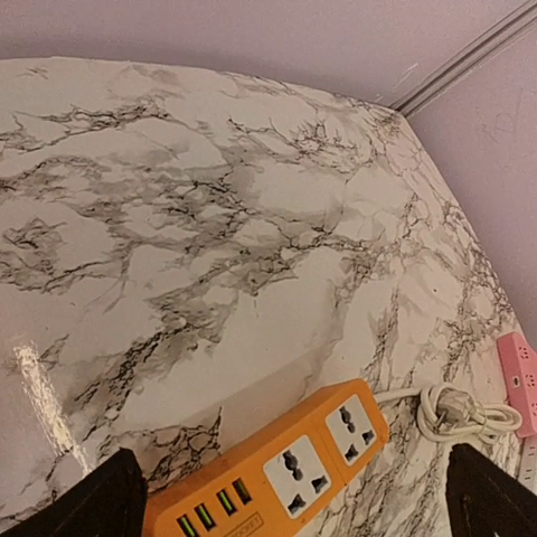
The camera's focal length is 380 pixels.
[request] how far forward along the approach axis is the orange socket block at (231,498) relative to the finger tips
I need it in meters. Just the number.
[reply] 0.030
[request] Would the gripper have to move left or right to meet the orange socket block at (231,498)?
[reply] left
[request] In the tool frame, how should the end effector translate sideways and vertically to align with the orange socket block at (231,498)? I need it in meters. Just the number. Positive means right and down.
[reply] [-0.028, 0.063]
